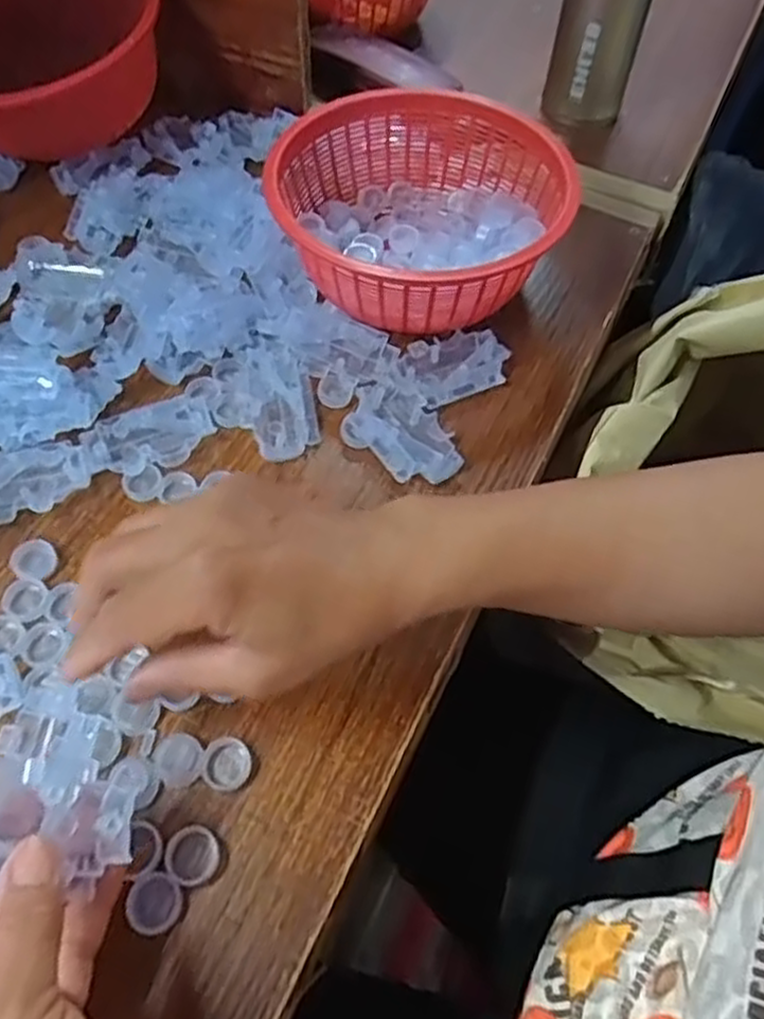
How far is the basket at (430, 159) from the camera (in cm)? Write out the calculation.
Endpoints: (262, 191), (582, 191)
True span ≈ 20.2 cm
Span in pixels = 582 − 262 = 320 px
Focal length ≈ 780 px
Distance = focal length × true span / span in pixels = 780 × 20.2 / 320 = 49.2 cm
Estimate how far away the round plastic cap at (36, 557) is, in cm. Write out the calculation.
Endpoints: (9, 560), (58, 560)
True span ≈ 2.4 cm
Span in pixels = 58 − 9 = 49 px
Distance = focal length × true span / span in pixels = 780 × 2.4 / 49 = 38.2 cm
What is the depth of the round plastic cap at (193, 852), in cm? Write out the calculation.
Endpoints: (193, 824), (193, 889)
True span ≈ 2.6 cm
Span in pixels = 889 − 824 = 65 px
Distance = focal length × true span / span in pixels = 780 × 2.6 / 65 = 31.2 cm
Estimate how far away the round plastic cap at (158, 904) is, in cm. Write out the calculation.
Endpoints: (154, 870), (154, 938)
True span ≈ 2.6 cm
Span in pixels = 938 − 870 = 68 px
Distance = focal length × true span / span in pixels = 780 × 2.6 / 68 = 29.8 cm
